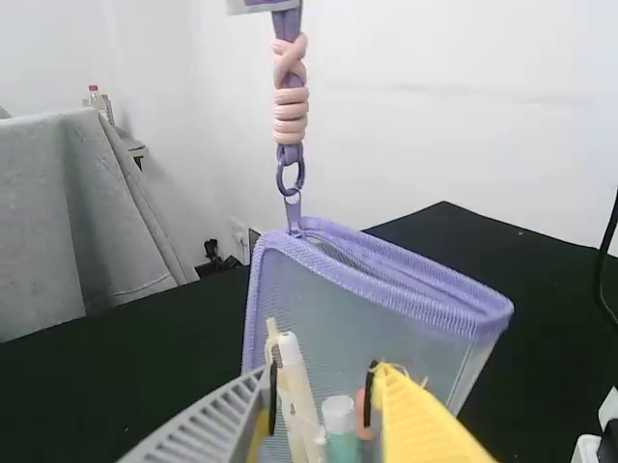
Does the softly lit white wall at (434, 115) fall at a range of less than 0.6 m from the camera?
no
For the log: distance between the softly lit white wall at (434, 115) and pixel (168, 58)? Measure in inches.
approximately 51.6 in
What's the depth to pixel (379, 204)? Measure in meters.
approximately 1.144 m
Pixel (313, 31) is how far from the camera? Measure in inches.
approximately 46.2 in
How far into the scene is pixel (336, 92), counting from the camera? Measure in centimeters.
approximately 117.5 cm
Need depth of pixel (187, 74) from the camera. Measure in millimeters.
approximately 1867 mm
